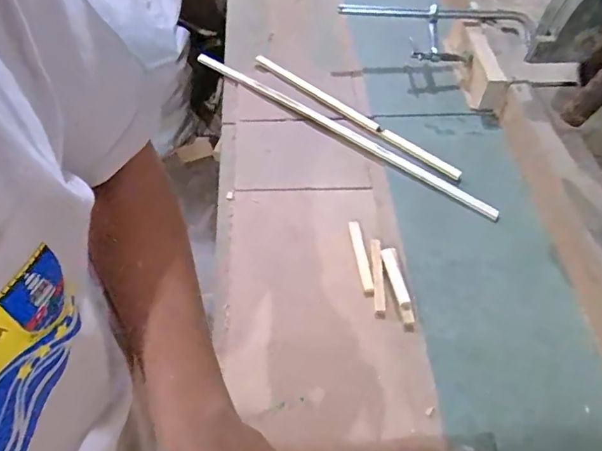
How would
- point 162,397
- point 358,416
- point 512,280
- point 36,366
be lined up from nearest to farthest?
point 36,366, point 162,397, point 358,416, point 512,280

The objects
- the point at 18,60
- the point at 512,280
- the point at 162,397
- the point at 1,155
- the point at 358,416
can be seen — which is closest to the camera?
the point at 1,155

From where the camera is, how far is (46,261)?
0.778 feet

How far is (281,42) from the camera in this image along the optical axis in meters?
0.976

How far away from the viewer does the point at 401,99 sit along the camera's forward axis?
0.840m

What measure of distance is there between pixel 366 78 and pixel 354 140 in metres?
0.166

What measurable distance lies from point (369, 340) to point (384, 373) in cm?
4.2

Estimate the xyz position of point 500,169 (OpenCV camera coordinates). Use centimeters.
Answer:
(29.3, -8.2, 71.5)

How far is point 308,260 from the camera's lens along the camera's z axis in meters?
0.661

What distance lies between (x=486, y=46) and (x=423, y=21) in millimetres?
119

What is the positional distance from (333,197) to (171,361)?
0.393 m

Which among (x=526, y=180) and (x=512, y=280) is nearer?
(x=512, y=280)

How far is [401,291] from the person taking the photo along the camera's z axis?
620mm

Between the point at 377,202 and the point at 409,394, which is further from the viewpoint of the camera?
the point at 377,202

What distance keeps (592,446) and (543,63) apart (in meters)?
0.522

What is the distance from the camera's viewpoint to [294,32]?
3.216ft

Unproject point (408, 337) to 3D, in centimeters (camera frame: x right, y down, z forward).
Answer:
(12.9, 13.5, 59.0)

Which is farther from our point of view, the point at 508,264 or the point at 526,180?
the point at 526,180

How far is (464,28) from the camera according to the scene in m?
0.863

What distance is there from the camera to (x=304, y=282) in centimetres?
63.9

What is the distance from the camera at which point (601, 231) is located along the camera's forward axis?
0.608 metres

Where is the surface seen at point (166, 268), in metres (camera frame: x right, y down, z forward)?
(-0.116, 0.037, 0.411)

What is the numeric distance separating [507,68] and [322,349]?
56.2 centimetres
